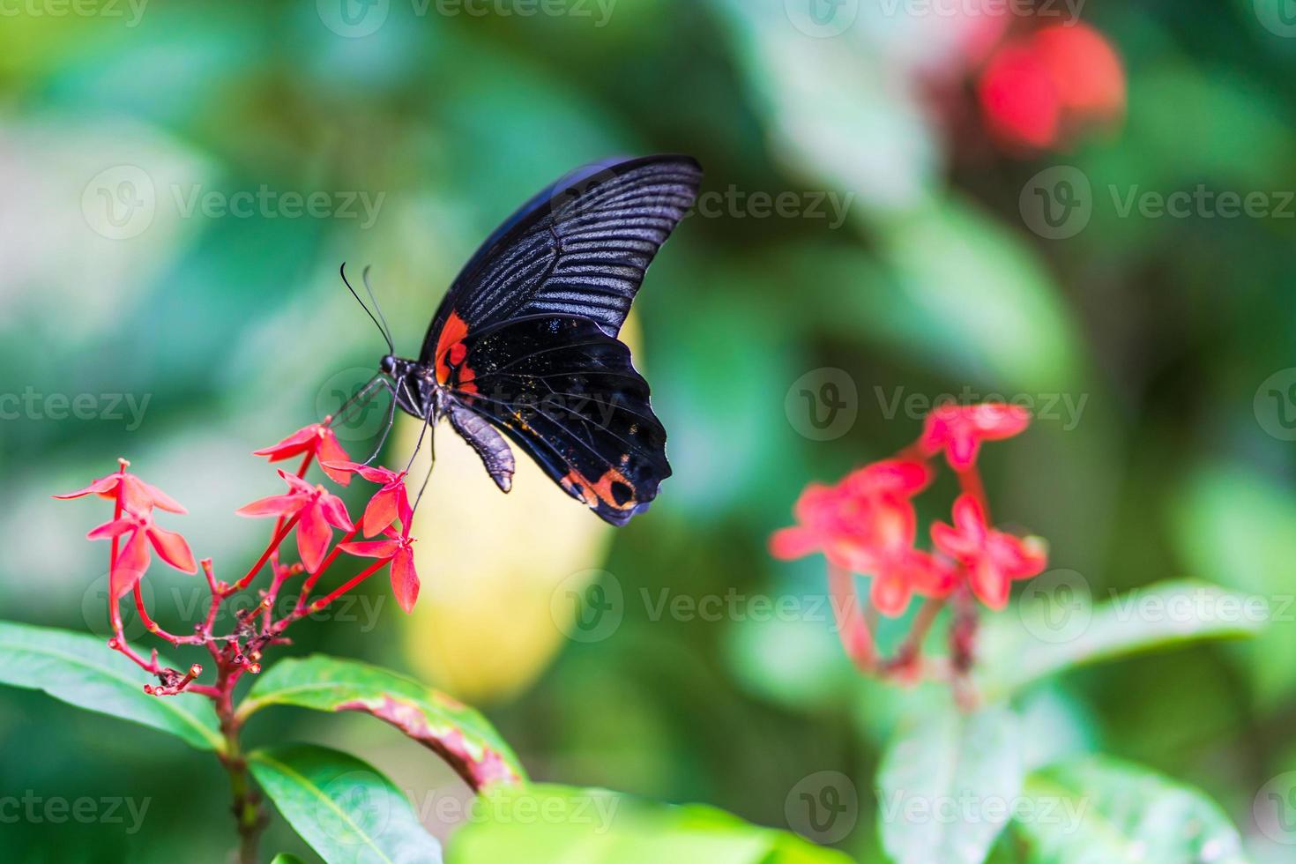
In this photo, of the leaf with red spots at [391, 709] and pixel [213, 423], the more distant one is pixel [213, 423].
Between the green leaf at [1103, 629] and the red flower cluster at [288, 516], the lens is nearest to the red flower cluster.
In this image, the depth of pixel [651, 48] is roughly 621 mm.
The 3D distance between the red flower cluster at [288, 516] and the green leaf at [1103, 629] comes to 201 mm.
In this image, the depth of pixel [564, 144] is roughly 588 mm.
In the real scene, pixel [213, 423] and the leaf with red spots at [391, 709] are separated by 236 mm, point to point.
